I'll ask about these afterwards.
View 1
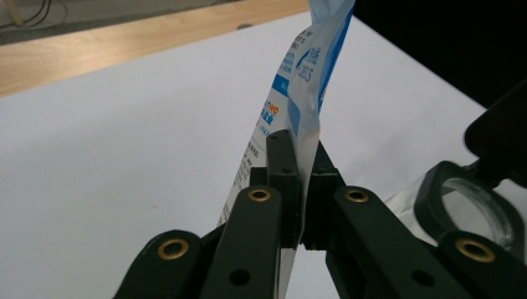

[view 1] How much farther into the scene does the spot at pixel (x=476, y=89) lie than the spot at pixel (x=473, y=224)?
0.421 m
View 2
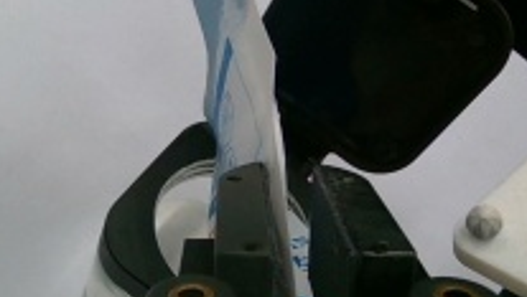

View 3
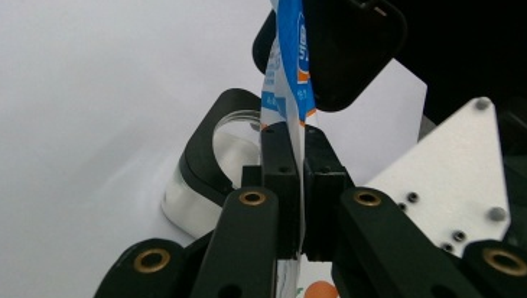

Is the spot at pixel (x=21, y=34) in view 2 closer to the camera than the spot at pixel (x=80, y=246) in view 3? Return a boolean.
false
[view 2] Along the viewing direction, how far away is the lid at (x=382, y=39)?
0.186 m
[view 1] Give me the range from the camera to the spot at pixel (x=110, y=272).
0.178 m
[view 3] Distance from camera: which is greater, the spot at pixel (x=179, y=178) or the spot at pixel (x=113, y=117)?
the spot at pixel (x=113, y=117)
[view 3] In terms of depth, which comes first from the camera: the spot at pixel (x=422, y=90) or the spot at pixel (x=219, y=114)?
the spot at pixel (x=219, y=114)
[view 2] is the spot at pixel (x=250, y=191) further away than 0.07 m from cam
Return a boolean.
true
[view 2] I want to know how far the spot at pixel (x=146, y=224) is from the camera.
0.174 m
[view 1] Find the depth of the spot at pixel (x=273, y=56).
0.383 m
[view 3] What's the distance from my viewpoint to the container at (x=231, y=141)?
0.184 m
